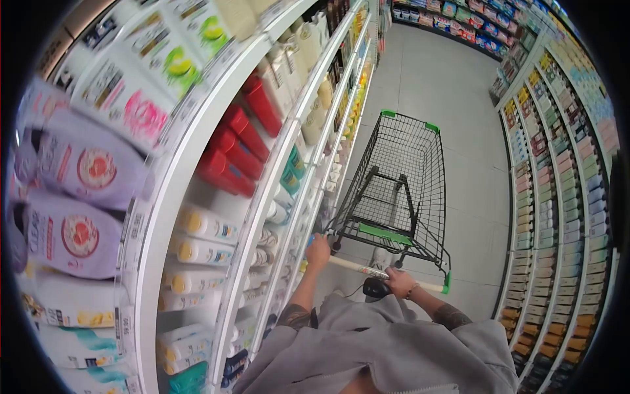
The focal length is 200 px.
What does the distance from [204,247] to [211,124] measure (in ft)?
0.754

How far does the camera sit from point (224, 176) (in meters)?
0.391

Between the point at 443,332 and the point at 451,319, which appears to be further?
the point at 451,319

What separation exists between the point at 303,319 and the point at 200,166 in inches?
16.24

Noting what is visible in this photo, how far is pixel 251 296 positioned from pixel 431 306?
1.937ft

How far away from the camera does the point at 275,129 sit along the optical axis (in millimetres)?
533

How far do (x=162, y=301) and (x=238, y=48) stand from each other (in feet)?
1.627

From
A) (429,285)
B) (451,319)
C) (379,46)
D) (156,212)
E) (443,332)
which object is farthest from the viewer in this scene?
(379,46)

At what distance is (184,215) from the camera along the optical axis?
32.6cm

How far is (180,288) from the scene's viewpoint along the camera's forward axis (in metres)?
0.289

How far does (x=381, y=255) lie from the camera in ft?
4.649

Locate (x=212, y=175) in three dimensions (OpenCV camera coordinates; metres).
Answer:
(-0.203, -0.048, 0.357)

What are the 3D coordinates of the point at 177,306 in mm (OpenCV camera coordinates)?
(-305, 233, 322)

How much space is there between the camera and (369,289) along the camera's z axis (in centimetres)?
60.8

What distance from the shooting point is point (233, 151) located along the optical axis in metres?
0.397

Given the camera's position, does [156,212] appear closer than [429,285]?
Yes

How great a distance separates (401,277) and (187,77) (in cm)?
73.2

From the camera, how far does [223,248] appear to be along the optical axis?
0.408m

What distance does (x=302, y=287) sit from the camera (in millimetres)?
529

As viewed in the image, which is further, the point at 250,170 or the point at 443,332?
the point at 250,170

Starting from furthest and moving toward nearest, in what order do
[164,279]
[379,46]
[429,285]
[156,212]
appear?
[379,46] → [429,285] → [164,279] → [156,212]

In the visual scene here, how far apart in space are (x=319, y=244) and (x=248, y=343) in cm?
52.5

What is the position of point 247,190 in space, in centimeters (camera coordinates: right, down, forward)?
(-17.5, -2.4, 49.6)
